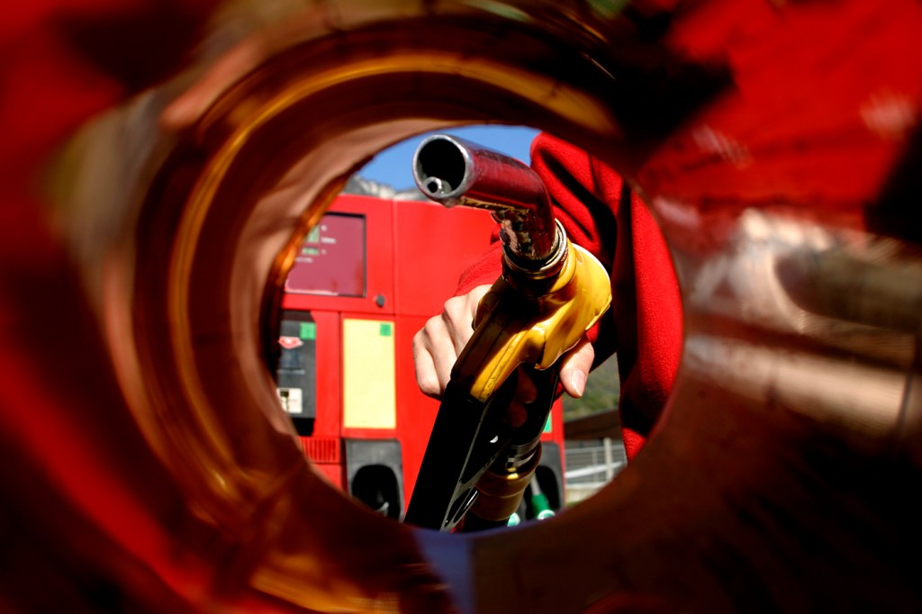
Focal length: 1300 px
If you measured from the camera, would the metal nozzle spout at pixel (492,194) or pixel (709,370) be closer?
pixel (709,370)
What distance is there between the gas pump nozzle at pixel (501,339) and the metal nozzle spout at pixel (492,194)?
123 mm
pixel (105,151) further than 410 mm from cam
yes
